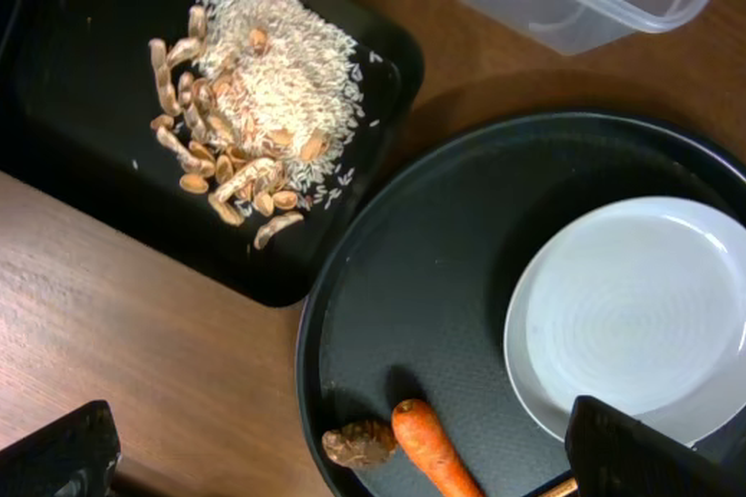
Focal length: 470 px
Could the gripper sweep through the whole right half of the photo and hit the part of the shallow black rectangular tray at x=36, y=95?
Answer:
no
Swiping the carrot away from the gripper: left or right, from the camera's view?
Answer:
right
